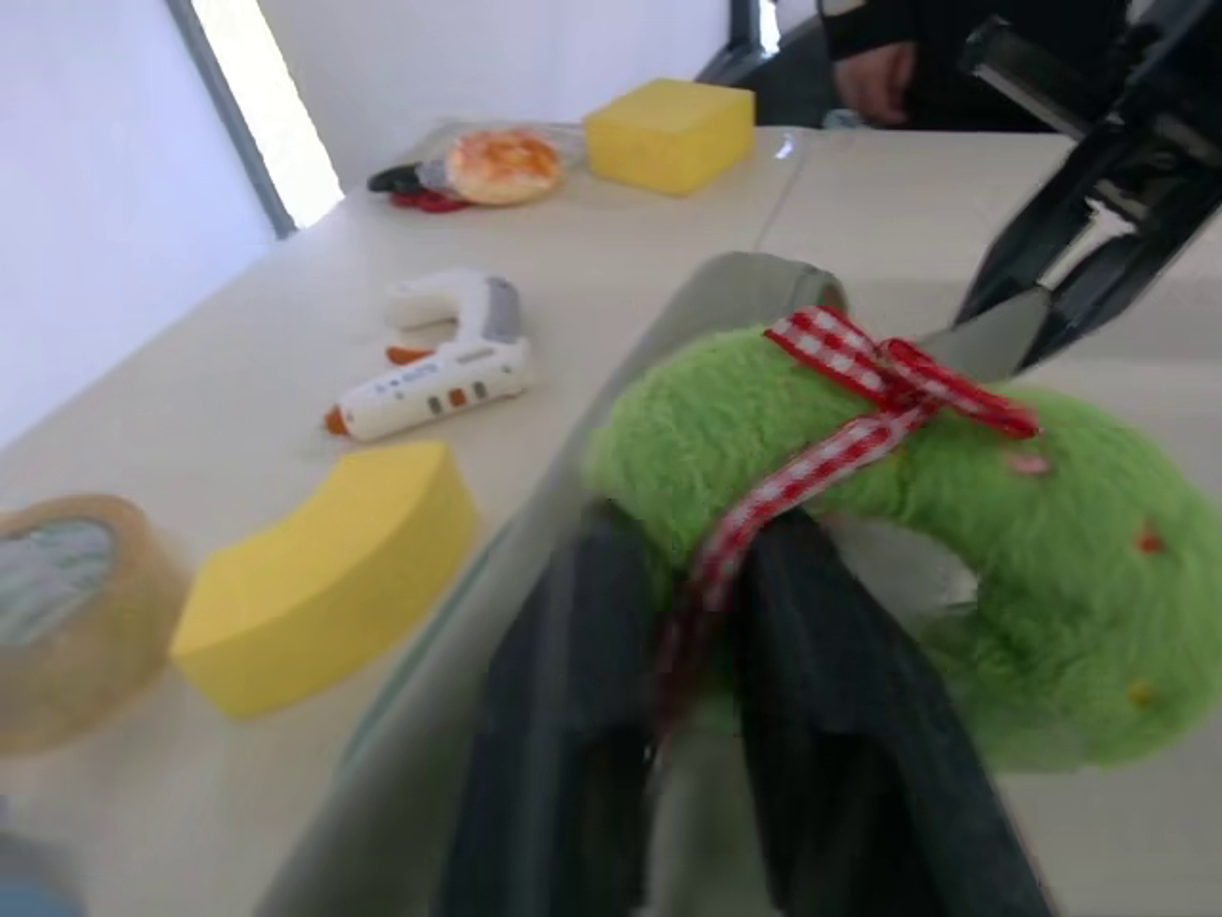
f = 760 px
If this photo were rotated 90 degrees clockwise, would the white glue gun seen at x=482, y=367 be below or above the curved yellow sponge seen at x=298, y=602? -> below
From the camera's viewpoint, would 'go left of the white glue gun seen at x=482, y=367' be a good hint for finding the curved yellow sponge seen at x=298, y=602? -> yes
Using a camera frame where z increases straight out from the lens, is the z value of the fuzzy lime-green plush keychain seen at x=1089, y=640 smaller than that of the curved yellow sponge seen at x=298, y=602? -> yes
If this picture were rotated 90 degrees counterclockwise, which of the fuzzy lime-green plush keychain seen at x=1089, y=640 or the white glue gun seen at x=482, y=367 would be further left? -> the white glue gun
